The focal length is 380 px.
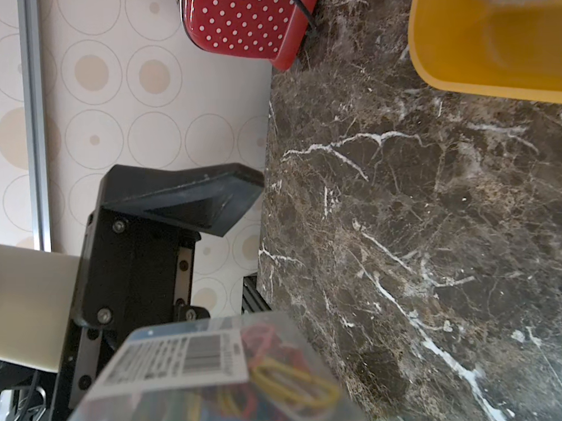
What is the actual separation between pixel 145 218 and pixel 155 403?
14.0cm

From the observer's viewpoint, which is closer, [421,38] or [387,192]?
[421,38]

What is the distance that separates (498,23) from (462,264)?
18.2cm

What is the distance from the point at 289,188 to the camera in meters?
0.646

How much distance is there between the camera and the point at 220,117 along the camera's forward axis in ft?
2.436

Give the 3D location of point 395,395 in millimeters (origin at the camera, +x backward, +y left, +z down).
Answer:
(-440, -119, 186)

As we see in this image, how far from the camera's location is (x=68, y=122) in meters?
0.621

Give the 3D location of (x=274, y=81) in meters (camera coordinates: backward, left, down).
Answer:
(-0.676, 0.016, -0.217)

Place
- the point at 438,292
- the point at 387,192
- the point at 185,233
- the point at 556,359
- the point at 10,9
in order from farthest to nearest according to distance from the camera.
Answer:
the point at 10,9
the point at 387,192
the point at 438,292
the point at 556,359
the point at 185,233

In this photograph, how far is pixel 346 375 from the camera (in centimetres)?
52.1

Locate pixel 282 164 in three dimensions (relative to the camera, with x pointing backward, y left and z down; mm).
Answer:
(-663, 3, -76)

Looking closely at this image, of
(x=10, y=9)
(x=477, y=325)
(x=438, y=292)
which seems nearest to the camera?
(x=477, y=325)

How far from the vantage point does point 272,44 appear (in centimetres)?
55.7

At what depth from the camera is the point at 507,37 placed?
12.09 inches

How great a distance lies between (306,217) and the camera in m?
0.597

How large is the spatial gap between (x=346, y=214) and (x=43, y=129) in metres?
0.514

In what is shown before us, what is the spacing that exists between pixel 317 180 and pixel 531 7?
0.310 meters

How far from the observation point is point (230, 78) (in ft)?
2.396

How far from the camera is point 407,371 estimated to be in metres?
0.421

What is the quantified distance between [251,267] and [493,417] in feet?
1.897

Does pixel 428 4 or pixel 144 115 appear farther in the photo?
pixel 144 115

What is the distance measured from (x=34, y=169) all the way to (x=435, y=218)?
611mm

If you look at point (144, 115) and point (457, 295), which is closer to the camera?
point (457, 295)
